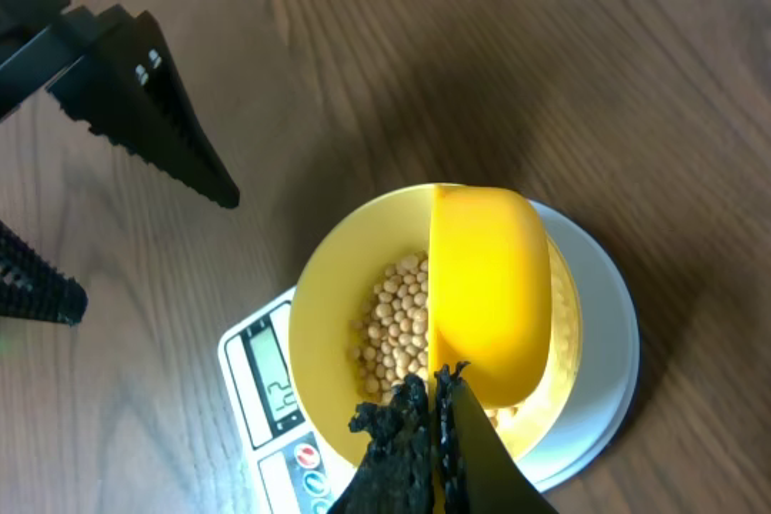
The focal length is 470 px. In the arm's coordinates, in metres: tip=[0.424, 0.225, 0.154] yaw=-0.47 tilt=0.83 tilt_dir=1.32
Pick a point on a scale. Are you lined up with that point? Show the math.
Scale: at (300, 471)
Going straight down, the gripper lands at: (491, 433)
Error right in the image ≈ -0.099 m
Error up in the image ≈ -0.020 m
Image right, in the arm's axes = (cos(yaw), sin(yaw)) = (cos(-0.47), sin(-0.47)) = (0.892, -0.453)
Image up, in the arm's axes = (-sin(yaw), cos(yaw)) = (0.453, 0.892)
Move = error right × image right + error up × image up = -0.099 × (0.892, -0.453) + (-0.020) × (0.453, 0.892) = (-0.097, 0.027) m
Target = tip + move = (0.424, 0.225) + (-0.097, 0.027) = (0.327, 0.252) m
Length of the move = √((-0.097)² + 0.027²) = 0.101 m
Lined up (within 0.02 m)? 0.101 ≥ 0.02, so no
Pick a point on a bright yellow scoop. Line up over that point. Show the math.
Bright yellow scoop: at (490, 300)
Going straight down, the gripper lands at: (491, 433)
Error right in the image ≈ 0.015 m
Error up in the image ≈ 0.029 m
Image right, in the arm's axes = (cos(yaw), sin(yaw)) = (cos(-0.47), sin(-0.47)) = (0.892, -0.453)
Image up, in the arm's axes = (-sin(yaw), cos(yaw)) = (0.453, 0.892)
Move = error right × image right + error up × image up = 0.015 × (0.892, -0.453) + 0.029 × (0.453, 0.892) = (0.027, 0.019) m
Target = tip + move = (0.424, 0.225) + (0.027, 0.019) = (0.451, 0.244) m
Length of the move = √(0.027² + 0.019²) = 0.033 m
Lined up to begin with (within 0.02 m)? 0.033 ≥ 0.02, so no
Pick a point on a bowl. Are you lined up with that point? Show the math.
Bowl: at (383, 233)
Going straight down, the gripper lands at: (491, 433)
Error right in the image ≈ -0.037 m
Error up in the image ≈ 0.084 m
Image right, in the arm's axes = (cos(yaw), sin(yaw)) = (cos(-0.47), sin(-0.47)) = (0.892, -0.453)
Image up, in the arm's axes = (-sin(yaw), cos(yaw)) = (0.453, 0.892)
Move = error right × image right + error up × image up = -0.037 × (0.892, -0.453) + 0.084 × (0.453, 0.892) = (0.005, 0.092) m
Target = tip + move = (0.424, 0.225) + (0.005, 0.092) = (0.429, 0.317) m
Length of the move = √(0.005² + 0.092²) = 0.092 m
Lined up (within 0.02 m)? 0.092 ≥ 0.02, so no
